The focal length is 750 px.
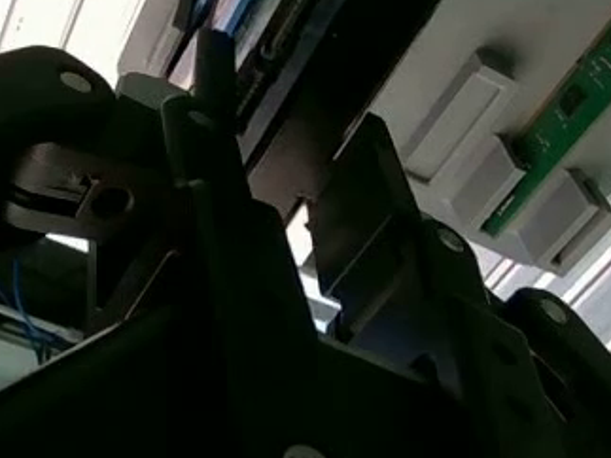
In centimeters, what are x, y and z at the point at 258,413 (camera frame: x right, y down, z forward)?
(-0.5, 1.7, 7.1)

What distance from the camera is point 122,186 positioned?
106mm

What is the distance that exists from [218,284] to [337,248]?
5.4 centimetres

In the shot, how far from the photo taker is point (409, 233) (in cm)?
12.2

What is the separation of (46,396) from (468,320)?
5.6 centimetres

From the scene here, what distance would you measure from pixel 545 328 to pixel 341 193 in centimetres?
4.1

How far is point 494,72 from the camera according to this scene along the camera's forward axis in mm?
279

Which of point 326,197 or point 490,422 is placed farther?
point 326,197

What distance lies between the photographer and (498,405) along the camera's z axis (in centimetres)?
8.9

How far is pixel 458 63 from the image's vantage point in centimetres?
28.5

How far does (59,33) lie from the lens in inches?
10.92

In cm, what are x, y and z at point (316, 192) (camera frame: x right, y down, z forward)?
(0.2, -0.7, 14.4)

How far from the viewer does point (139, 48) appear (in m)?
0.275

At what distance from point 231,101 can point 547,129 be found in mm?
199

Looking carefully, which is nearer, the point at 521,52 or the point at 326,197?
the point at 326,197

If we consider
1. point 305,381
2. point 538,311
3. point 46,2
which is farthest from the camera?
point 46,2

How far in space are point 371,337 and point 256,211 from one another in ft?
0.112

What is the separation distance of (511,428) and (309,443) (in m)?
0.027

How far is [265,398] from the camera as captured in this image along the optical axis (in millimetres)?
73

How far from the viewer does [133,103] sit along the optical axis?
117mm

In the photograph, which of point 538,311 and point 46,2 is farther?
point 46,2

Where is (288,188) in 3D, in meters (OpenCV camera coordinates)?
(-0.003, -0.008, 0.140)

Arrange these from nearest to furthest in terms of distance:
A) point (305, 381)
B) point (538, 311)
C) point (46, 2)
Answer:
point (305, 381) < point (538, 311) < point (46, 2)
